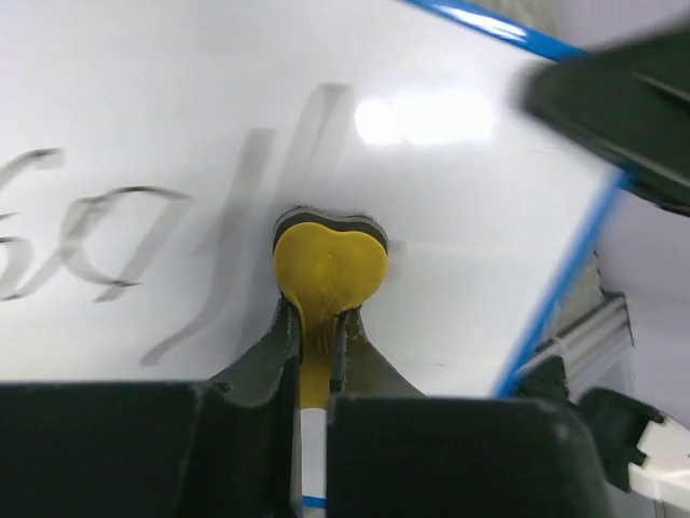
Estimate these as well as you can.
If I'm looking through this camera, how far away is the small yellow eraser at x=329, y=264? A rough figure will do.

125 mm

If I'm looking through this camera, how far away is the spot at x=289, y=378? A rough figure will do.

81 mm

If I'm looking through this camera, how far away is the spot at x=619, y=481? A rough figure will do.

388 mm

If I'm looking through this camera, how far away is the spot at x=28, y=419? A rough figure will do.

31 mm

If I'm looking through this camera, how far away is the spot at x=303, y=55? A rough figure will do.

124 mm

